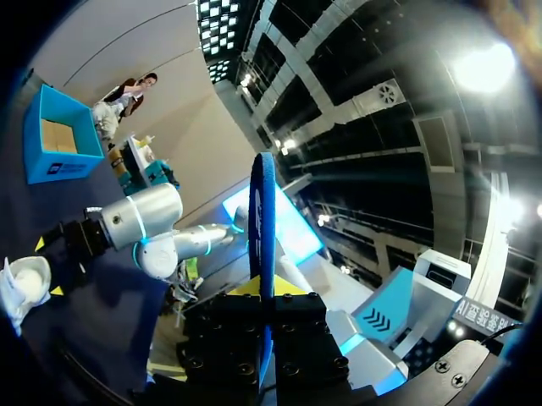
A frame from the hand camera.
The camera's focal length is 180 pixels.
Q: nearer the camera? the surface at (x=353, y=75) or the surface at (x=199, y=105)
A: The surface at (x=199, y=105).
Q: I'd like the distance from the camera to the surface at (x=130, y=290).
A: Approx. 0.46 m.
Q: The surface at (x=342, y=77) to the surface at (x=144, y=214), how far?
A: Approx. 4.92 m.
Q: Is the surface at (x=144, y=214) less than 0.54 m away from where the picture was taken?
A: Yes.
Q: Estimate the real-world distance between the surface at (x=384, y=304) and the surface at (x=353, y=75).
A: Approx. 4.56 m.
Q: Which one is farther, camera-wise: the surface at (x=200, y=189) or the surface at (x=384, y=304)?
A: The surface at (x=200, y=189).
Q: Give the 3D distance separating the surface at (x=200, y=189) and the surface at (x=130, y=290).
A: Approx. 1.80 m.
